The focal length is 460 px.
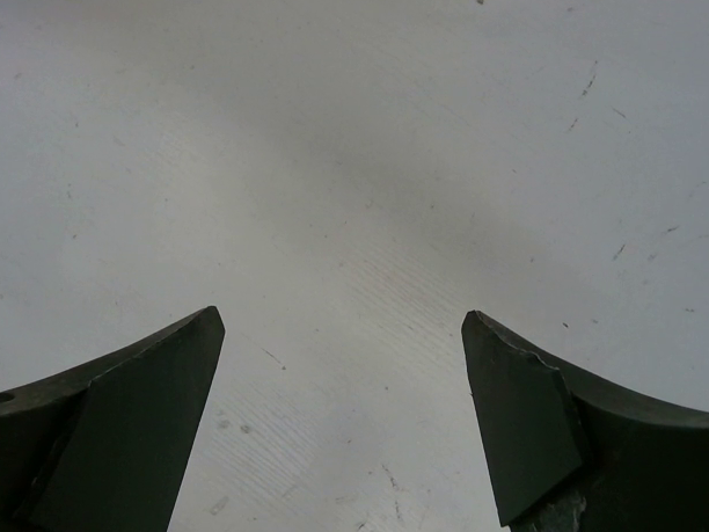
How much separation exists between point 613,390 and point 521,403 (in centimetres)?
2.0

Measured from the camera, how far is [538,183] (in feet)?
1.110

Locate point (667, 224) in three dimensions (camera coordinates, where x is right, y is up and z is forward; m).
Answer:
(0.233, 0.031, 0.331)

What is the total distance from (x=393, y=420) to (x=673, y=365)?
20.1 centimetres

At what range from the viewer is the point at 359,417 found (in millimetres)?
310

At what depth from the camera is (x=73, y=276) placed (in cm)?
33.2

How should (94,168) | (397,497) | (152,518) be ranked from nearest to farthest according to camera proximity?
1. (152,518)
2. (397,497)
3. (94,168)

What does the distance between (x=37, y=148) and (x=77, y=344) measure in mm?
156

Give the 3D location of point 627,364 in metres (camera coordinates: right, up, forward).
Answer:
(0.192, -0.069, 0.313)

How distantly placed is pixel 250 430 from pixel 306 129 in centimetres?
22.4

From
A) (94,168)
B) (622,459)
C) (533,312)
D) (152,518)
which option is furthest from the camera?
(94,168)

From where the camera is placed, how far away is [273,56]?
0.361 meters

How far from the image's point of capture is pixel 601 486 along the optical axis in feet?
0.216

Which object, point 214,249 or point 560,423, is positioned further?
point 214,249

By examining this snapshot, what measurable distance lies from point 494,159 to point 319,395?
0.710 feet

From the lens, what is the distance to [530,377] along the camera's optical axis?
9.3cm

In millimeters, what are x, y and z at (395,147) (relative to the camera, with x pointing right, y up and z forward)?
(31, 90, 346)

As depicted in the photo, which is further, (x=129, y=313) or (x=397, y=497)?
(x=129, y=313)

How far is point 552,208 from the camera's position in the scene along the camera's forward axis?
33.5 centimetres

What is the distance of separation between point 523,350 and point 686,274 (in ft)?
0.980

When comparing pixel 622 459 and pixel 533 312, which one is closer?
pixel 622 459

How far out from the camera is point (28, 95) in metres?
0.359

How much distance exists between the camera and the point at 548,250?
329mm
